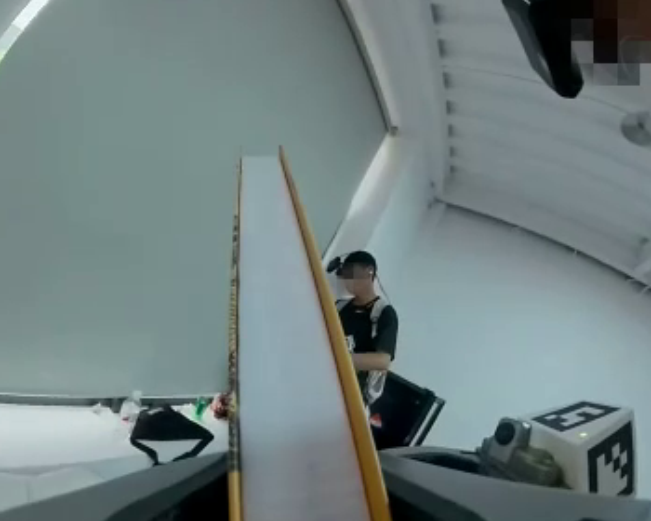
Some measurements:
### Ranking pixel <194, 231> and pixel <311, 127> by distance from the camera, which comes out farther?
pixel <311, 127>

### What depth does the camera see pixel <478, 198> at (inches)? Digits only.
103.0

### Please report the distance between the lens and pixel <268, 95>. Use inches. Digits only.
41.2

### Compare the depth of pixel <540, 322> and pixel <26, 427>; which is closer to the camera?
pixel <26, 427>

